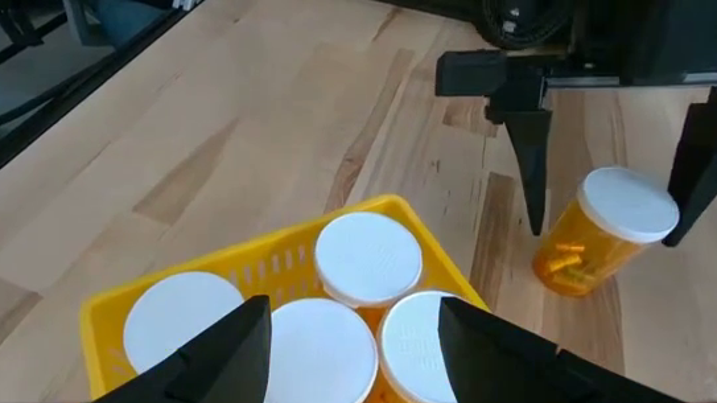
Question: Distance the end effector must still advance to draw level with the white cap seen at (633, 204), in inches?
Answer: 4.2in.

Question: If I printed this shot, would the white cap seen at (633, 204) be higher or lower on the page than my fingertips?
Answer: Higher.

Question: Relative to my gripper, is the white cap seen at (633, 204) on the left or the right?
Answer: Right.

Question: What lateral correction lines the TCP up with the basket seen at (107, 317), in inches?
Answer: 3.8in to the left.

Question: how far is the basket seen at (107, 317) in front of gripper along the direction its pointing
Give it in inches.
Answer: 2.1in.

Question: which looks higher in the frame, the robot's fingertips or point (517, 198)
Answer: Point (517, 198).

